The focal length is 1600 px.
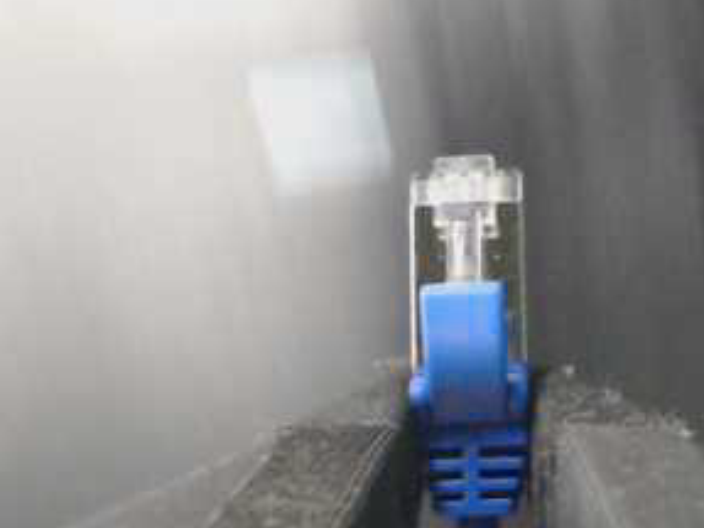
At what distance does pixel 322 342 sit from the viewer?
23.4 centimetres

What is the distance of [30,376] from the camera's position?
24.0cm

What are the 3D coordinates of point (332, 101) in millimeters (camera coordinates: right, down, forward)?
(-3, -25, 246)

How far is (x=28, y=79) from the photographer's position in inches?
10.11

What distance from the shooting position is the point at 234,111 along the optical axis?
0.25 meters

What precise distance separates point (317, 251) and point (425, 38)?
0.123 feet

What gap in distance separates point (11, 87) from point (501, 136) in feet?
0.26

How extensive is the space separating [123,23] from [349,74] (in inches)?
1.50

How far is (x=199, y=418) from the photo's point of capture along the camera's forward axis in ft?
0.77

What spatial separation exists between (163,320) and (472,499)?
9.1 cm

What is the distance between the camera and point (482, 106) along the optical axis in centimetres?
24.2

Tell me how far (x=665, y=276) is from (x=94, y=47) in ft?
0.32

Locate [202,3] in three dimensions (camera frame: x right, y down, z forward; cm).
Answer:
(-2.3, -4.1, 25.6)

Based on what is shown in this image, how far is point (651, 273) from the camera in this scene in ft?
0.75

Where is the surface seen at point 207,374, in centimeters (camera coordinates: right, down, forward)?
(-2.1, 1.6, 23.5)

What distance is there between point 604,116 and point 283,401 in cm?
6.4

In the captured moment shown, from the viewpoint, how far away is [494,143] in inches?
9.43

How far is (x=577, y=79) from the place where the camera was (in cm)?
24.0
